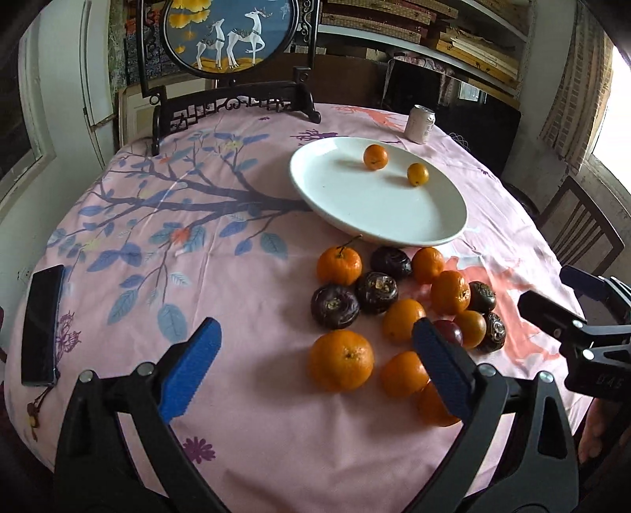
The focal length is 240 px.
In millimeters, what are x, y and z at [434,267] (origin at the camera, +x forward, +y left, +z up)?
(222, -118, -17)

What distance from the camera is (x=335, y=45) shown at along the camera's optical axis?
0.983 metres

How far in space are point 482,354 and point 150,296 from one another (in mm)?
334

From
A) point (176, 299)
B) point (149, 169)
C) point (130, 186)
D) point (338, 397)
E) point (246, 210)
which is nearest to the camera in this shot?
point (338, 397)

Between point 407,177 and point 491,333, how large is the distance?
0.280 meters

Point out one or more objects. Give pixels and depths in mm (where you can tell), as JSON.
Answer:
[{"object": "white plate", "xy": [354, 213], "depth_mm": 292}, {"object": "pink tablecloth", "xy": [221, 395], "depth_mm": 149}, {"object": "smaller orange", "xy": [417, 174], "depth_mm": 339}, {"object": "dark phone", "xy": [41, 323]}, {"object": "big orange", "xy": [340, 365], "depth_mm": 145}, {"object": "deer screen", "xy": [233, 35]}]

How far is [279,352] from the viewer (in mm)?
180

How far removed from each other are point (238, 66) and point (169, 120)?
0.637 feet

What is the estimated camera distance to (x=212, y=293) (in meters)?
0.207

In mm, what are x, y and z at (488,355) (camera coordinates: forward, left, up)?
(185, -178, -108)

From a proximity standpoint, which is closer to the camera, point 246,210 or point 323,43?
point 246,210

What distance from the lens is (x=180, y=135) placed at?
436 millimetres

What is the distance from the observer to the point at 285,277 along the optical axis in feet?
0.749

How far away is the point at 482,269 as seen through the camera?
25.8 centimetres

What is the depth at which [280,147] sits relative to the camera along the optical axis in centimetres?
39.9

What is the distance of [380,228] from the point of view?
0.278 metres

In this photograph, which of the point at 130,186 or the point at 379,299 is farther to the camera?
the point at 130,186

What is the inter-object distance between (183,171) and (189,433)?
365mm
